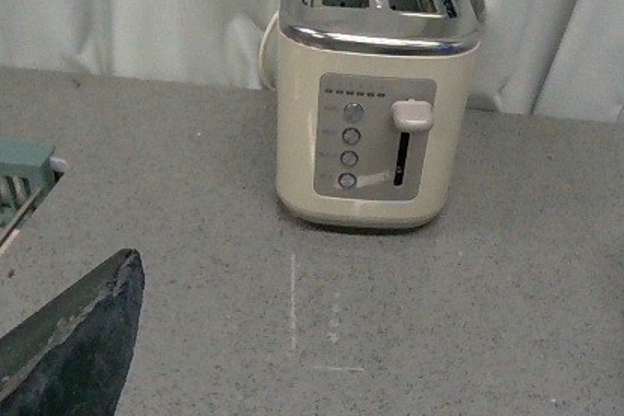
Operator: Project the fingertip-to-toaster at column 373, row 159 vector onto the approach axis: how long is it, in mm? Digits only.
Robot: 323
